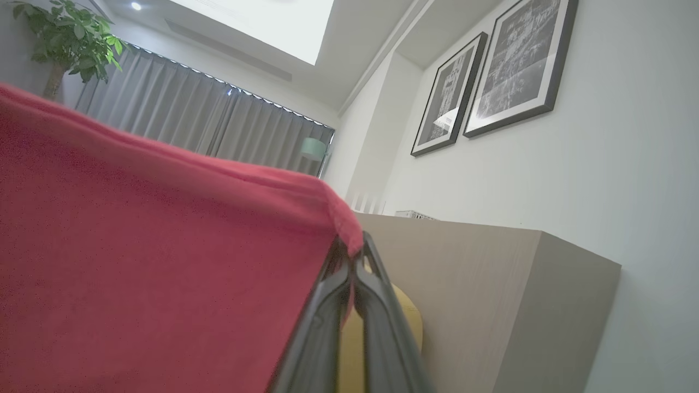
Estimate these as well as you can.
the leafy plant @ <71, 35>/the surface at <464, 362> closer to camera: the surface at <464, 362>
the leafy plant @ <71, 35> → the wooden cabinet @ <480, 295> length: 3851 mm
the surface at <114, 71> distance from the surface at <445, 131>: 3988 mm
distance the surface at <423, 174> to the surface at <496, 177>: 567 mm
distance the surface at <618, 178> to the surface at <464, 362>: 574 mm
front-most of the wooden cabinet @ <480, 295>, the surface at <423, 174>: the wooden cabinet @ <480, 295>
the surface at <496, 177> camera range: 1009 mm
